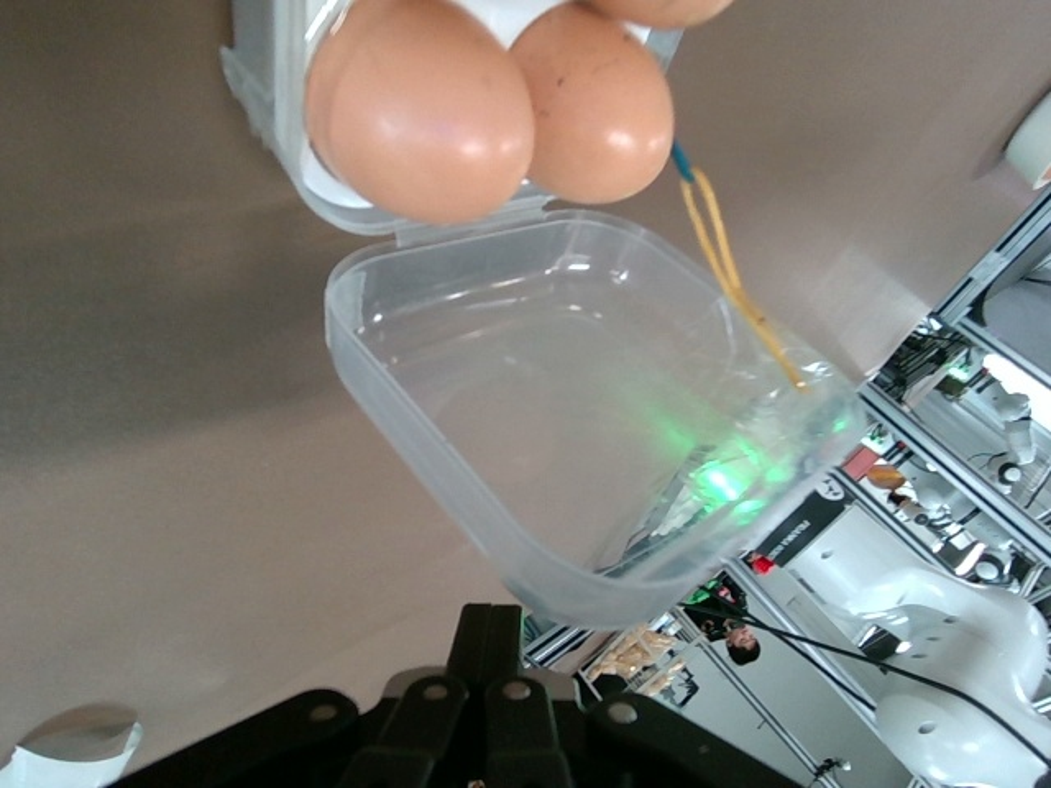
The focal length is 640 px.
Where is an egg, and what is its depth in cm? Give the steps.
Pixel: (417, 110)
Edges: (304, 112), (531, 112)
Apparent size = 531 − 304 = 227 px
Real size ≈ 4.2 cm
Distance from the camera = focal length × real size ÷ apparent size = 640 × 4.2 ÷ 227 = 11.8 cm
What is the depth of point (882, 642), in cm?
74.8
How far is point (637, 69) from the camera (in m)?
0.14
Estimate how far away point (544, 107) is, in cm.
13.8
